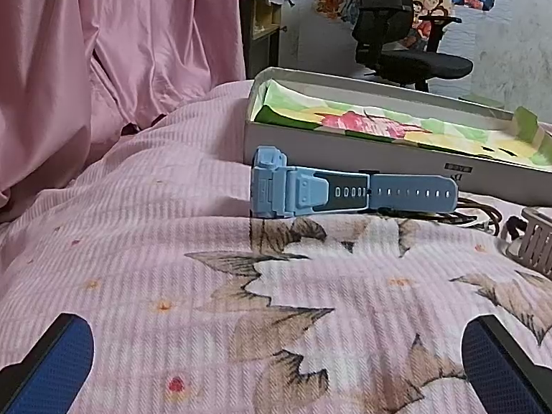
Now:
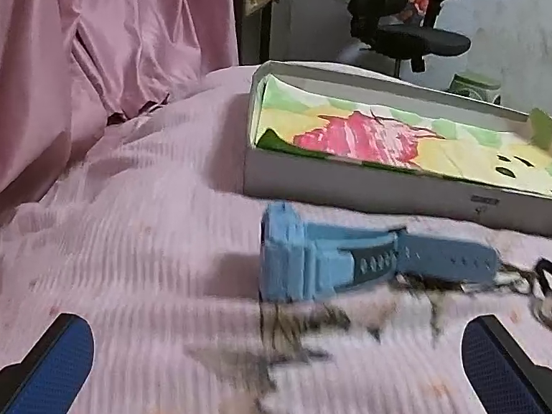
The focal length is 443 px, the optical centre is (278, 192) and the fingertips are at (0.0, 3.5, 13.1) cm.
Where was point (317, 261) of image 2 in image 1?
[296, 181]
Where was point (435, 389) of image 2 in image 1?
[398, 282]
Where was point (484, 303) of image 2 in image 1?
[449, 231]
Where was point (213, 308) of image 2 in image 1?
[211, 223]
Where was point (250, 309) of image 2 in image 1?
[241, 223]
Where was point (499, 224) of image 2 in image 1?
[473, 191]
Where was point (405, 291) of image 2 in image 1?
[375, 216]
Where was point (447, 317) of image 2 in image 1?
[414, 238]
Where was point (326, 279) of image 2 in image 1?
[305, 198]
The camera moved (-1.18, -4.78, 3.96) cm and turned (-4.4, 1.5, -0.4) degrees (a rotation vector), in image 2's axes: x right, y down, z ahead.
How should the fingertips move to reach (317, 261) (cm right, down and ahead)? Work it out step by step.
In image 1: (296, 181)
Lens distortion: small
With the camera's turn undone = (296, 181) rotated by (4.4, -1.5, 0.4) degrees = (285, 147)
Disparity in y = 147 − 261 = -114 px
Pixels from centre = 147 − 192 = -45 px
Depth = (focal length × move down − pixels from centre × move ahead) / disparity = (443 × (-4.78) − (-45) × 3.96) / (-114) = (-2117.54 − (-178.2)) / (-114) = -1939.34 / (-114) = 17.0 cm
Right of the camera = (x − centre x) × depth / focal length = (317 − 278) × 17.0 / 443 = 1.5 cm
Down from the camera = (y − centre y) × depth / focal length = (261 − 192) × 17.0 / 443 = 2.6 cm
Offset = (right, down, depth) − fingertips = (1.5, 2.6, 17.0) − (0.0, 3.5, 13.1) = (1.5, -0.9, 3.9) cm
Between the fingers? no
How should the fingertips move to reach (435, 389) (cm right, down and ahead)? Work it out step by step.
In image 1: (398, 282)
Lens distortion: too large to triangulate
Depth by eye ≈ 14.3 cm
Right of the camera ≈ 5.7 cm
Down from the camera ≈ 7.2 cm
Offset = (right, down, depth) − fingertips = (5.7, 7.2, 14.3) − (0.0, 3.5, 13.1) = (5.7, 3.7, 1.2) cm
Between the fingers? no
